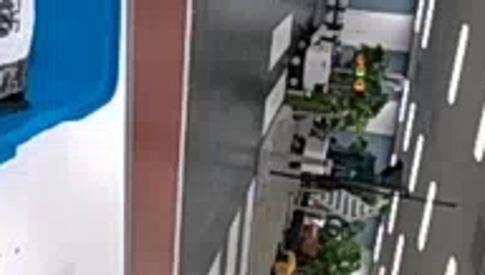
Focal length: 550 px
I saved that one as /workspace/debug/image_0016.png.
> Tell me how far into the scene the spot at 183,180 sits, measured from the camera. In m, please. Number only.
4.01
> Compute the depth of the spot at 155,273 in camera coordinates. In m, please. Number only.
3.73
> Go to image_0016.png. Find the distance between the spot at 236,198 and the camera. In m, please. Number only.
6.21
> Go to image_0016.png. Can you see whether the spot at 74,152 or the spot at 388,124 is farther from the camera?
spot at 388,124
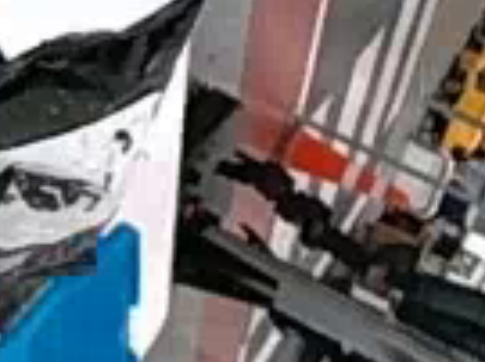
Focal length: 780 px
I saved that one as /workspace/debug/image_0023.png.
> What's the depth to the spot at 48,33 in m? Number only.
0.50
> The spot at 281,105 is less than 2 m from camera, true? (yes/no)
no
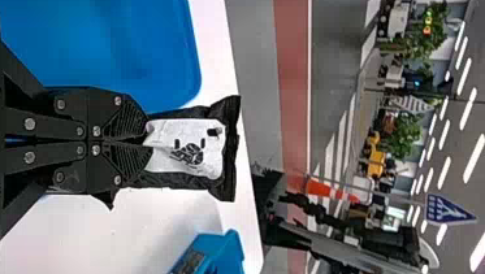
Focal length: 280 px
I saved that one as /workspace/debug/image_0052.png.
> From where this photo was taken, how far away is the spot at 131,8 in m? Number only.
0.33
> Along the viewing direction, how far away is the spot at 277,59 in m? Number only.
2.62
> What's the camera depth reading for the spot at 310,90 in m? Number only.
3.62
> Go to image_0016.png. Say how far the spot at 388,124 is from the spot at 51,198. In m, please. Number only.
12.81
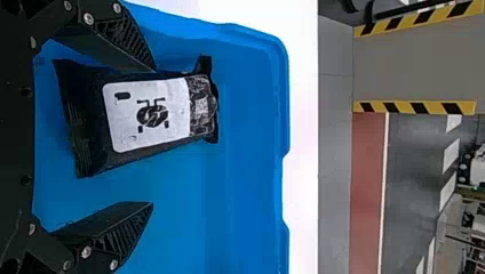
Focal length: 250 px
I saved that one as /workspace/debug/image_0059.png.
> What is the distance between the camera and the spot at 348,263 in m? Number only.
2.56
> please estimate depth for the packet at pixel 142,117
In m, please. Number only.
0.20
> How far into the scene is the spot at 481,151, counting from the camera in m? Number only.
7.58
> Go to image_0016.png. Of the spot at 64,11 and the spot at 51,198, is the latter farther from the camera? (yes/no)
yes
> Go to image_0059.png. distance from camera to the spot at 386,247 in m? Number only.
3.24
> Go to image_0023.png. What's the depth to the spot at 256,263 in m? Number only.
2.22
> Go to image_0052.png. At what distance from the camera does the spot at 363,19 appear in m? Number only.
5.85
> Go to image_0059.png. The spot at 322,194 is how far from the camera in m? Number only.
1.99
